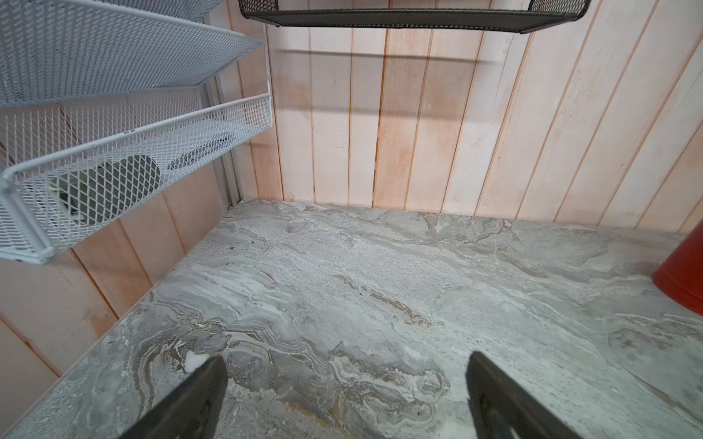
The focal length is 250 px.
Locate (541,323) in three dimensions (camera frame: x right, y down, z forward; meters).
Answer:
(0.207, 0.098, 0.259)

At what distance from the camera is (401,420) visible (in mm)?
187

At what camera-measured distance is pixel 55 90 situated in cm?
18.5

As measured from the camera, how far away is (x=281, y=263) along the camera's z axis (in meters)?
0.326

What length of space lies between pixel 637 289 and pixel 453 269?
0.719 feet

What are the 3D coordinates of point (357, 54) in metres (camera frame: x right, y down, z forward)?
(0.019, -0.238, 0.368)

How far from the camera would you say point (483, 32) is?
0.341 m

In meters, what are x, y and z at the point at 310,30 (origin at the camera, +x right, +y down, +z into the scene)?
(-0.051, -0.264, 0.358)

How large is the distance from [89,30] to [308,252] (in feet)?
0.876

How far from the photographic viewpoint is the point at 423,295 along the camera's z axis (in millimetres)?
288

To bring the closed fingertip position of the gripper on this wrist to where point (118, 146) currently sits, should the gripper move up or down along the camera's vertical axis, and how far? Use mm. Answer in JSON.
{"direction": "up", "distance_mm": 99}

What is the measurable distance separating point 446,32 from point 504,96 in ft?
0.415

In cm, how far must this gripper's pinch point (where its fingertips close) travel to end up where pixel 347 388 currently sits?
13.5

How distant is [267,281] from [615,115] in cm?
55.2

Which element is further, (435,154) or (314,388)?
(435,154)

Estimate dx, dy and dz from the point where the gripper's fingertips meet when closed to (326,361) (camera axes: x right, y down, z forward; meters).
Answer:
(-0.017, 0.066, 0.128)

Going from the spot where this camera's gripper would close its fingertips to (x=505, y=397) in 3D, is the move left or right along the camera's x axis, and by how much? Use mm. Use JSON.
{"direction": "right", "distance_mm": 46}

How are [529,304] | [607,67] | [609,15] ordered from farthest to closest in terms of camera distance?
[607,67], [609,15], [529,304]

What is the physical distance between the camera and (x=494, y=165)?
422mm

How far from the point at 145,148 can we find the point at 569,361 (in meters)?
0.403

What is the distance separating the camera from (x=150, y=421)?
64mm

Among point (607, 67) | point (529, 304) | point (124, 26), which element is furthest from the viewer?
point (607, 67)

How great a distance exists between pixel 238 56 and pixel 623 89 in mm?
542

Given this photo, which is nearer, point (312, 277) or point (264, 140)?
point (312, 277)

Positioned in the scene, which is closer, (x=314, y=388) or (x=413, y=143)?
(x=314, y=388)

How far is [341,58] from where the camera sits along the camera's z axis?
1.222 ft

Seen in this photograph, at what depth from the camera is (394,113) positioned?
40.2cm
